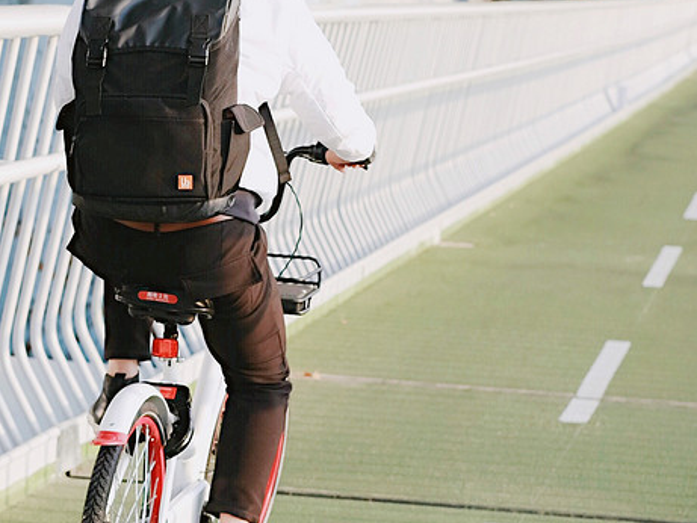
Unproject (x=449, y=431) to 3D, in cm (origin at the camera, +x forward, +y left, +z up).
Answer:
(727, -41, -69)

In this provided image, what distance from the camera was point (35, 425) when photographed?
640cm

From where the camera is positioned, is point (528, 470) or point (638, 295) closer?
point (528, 470)

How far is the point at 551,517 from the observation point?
6.09m

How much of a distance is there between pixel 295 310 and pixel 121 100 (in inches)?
41.1

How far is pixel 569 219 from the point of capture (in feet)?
46.5

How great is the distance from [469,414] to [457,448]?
1.87 ft

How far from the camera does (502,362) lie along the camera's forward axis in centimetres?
869

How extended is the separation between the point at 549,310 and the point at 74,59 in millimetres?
6566

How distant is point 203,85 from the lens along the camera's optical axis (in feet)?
12.4

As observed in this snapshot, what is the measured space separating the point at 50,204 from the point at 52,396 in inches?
29.5

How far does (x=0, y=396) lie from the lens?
246 inches

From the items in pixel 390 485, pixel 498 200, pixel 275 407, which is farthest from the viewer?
pixel 498 200

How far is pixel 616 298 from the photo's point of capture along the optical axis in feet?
34.9

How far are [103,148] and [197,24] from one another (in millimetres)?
333

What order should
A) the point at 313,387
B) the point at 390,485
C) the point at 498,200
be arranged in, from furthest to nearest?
the point at 498,200
the point at 313,387
the point at 390,485

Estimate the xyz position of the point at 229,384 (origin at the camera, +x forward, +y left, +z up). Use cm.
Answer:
(450, 30, -31)

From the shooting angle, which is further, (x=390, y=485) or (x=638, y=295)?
(x=638, y=295)

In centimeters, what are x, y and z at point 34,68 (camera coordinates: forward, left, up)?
(629, 111, 68)

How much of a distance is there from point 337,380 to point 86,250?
4.16 metres

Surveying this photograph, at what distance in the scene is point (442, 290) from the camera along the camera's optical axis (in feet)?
35.2

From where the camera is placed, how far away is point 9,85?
19.8 feet

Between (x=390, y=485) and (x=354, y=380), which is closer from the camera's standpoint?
(x=390, y=485)
